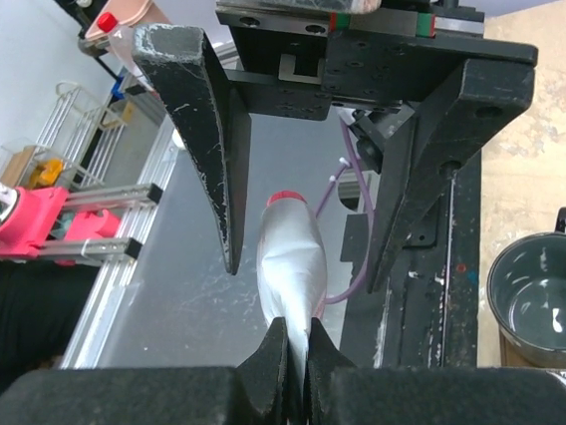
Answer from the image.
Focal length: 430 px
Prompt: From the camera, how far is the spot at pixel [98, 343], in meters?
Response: 0.698 m from the camera.

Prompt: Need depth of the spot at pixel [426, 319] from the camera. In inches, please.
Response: The spot at pixel [426, 319] sits about 17.7 in away.

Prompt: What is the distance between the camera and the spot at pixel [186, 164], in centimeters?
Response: Around 81.0 cm.

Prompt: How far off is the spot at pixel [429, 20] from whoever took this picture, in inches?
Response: 4.7 in from the camera.

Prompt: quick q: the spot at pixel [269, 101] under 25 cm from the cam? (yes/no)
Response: yes

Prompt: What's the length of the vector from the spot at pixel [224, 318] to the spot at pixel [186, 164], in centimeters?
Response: approx 33.7 cm

